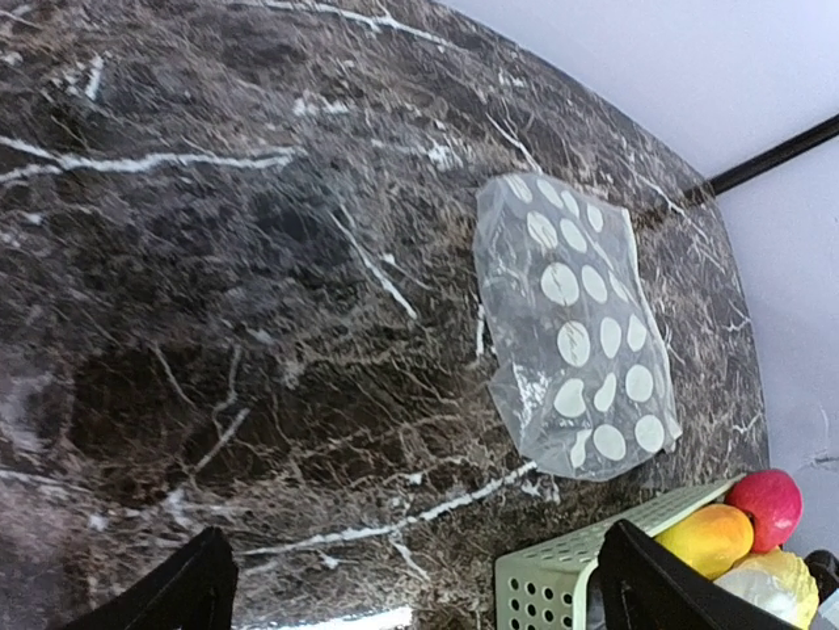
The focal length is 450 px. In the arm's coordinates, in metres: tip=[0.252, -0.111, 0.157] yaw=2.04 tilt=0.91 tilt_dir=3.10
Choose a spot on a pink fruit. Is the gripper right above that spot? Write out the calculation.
Pink fruit: at (767, 495)
Spot straight below the gripper: (267, 504)
Error right in the image ≈ 0.360 m
Error up in the image ≈ -0.033 m
Image right, in the arm's axes = (cos(yaw), sin(yaw)) = (cos(2.04), sin(2.04)) = (-0.452, 0.892)
Image up, in the arm's axes = (-sin(yaw), cos(yaw)) = (-0.892, -0.452)
Move = error right · image right + error up · image up = 0.360 · (-0.452, 0.892) + (-0.033) · (-0.892, -0.452) = (-0.133, 0.336) m
Target = tip + move = (0.252, -0.111) + (-0.133, 0.336) = (0.119, 0.225) m
Distance to move = √((-0.133)² + 0.336²) = 0.361 m
Lined up (within 0.02 m)? 0.361 ≥ 0.02, so no
